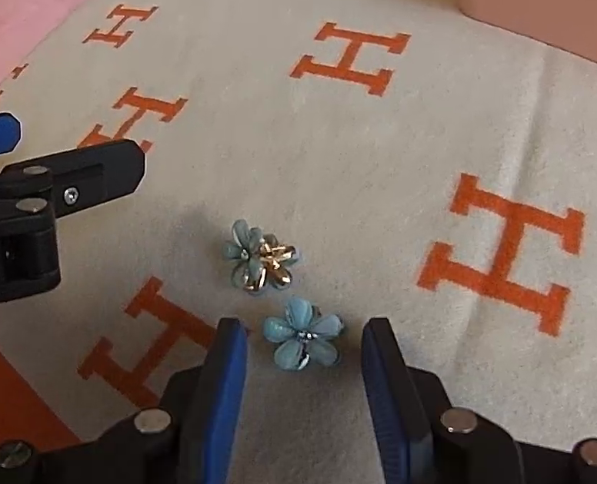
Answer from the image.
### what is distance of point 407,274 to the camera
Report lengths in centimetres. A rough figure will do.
14 cm.

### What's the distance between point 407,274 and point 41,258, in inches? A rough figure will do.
4 in.

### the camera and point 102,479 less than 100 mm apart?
Yes.

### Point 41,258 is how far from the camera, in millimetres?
88 mm.

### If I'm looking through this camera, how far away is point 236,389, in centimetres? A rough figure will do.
10 cm.

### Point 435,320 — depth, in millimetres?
131 mm.

